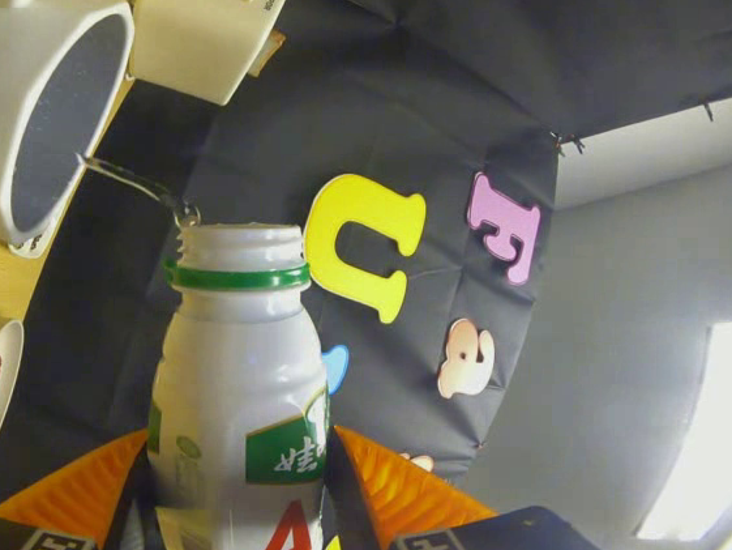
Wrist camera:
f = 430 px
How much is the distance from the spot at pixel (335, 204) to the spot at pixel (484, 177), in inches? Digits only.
20.5

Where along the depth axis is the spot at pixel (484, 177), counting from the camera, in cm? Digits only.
121.2

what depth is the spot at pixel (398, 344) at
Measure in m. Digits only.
1.037

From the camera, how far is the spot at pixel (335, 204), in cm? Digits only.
95.0

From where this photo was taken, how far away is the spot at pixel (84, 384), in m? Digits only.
0.658

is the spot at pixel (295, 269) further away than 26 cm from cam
No

